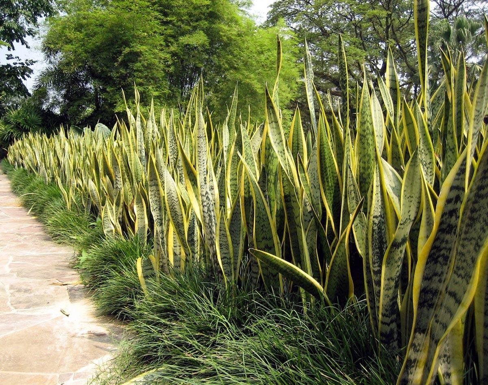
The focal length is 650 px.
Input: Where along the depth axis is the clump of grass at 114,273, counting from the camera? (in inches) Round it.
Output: 102
